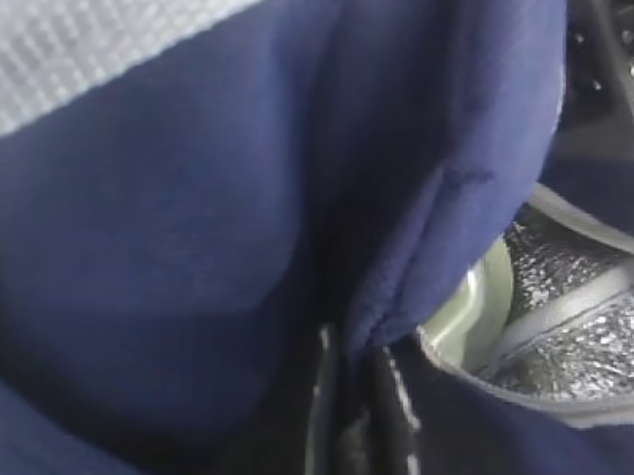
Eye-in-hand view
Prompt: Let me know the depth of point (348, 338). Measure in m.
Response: Approximately 0.11 m.

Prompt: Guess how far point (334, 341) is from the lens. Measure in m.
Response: Approximately 0.11 m.

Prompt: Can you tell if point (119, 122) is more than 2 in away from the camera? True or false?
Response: True.

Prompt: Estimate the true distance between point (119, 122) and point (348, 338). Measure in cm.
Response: Approximately 4 cm.

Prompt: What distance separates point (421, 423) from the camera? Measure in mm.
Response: Approximately 89 mm.

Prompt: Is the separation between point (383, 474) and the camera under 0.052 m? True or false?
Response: False.

